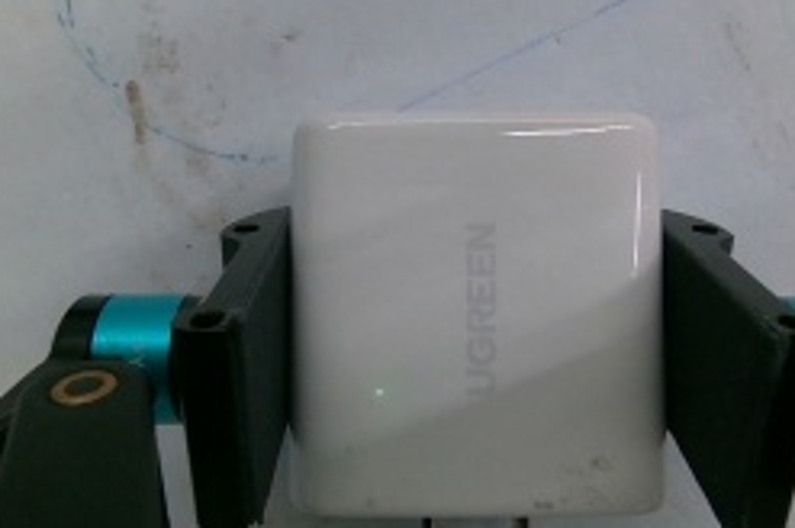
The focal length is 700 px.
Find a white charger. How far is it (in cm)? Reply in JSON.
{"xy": [477, 220], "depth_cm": 7.7}
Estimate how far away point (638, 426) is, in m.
0.076
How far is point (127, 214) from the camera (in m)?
0.114
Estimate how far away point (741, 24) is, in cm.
11.4
